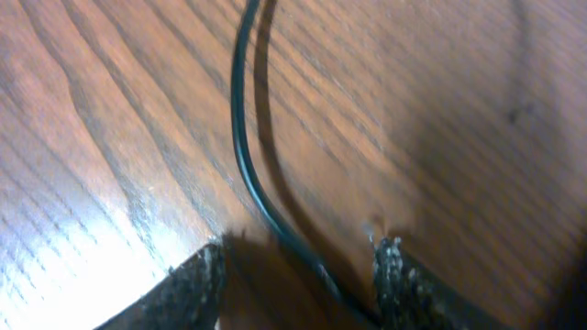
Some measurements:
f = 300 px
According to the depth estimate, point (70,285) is 0.097 m from the camera.
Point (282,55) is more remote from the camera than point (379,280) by 0.029 m.
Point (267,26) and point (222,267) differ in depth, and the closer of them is point (222,267).
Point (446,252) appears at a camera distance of 0.105 m.
